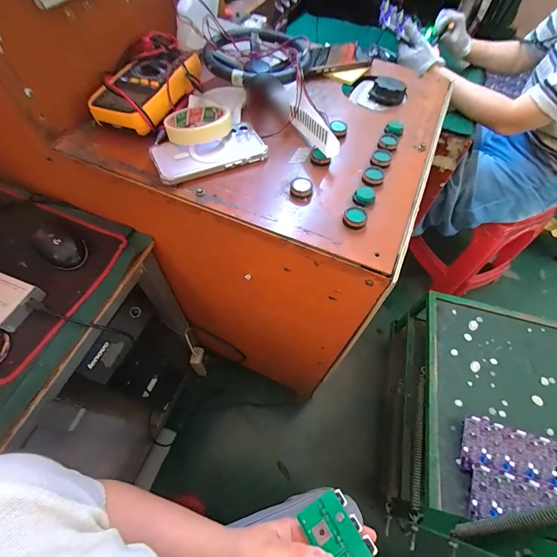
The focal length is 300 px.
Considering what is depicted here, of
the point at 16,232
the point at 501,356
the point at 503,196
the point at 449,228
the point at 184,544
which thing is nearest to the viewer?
the point at 184,544

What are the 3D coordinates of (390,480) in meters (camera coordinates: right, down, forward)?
(0.293, 0.528, 0.784)

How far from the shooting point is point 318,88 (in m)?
0.546

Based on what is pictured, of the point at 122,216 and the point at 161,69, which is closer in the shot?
the point at 161,69

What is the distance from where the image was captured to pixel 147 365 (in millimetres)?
735

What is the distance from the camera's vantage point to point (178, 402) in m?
1.006

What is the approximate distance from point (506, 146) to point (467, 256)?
390 mm

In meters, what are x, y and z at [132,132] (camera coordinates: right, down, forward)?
(-0.217, -0.216, 0.444)

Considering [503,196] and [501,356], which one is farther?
[503,196]

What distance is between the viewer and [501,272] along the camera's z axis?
48.80 inches

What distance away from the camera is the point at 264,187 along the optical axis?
407mm

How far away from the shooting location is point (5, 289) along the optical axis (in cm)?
42.2

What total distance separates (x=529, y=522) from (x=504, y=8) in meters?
1.840

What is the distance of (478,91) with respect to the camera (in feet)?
2.242

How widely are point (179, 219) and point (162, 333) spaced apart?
1.412 feet

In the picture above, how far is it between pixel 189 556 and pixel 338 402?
2.853ft

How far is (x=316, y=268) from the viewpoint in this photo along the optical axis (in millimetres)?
380

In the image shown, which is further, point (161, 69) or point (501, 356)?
point (501, 356)

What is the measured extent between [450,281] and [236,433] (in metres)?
0.984

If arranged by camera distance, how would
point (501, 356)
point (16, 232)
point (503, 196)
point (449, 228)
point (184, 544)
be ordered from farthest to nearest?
point (449, 228) → point (503, 196) → point (501, 356) → point (16, 232) → point (184, 544)

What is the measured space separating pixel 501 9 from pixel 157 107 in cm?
169.8

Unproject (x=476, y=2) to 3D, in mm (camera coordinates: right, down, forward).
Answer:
(616, -857, 931)

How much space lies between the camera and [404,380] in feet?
2.830
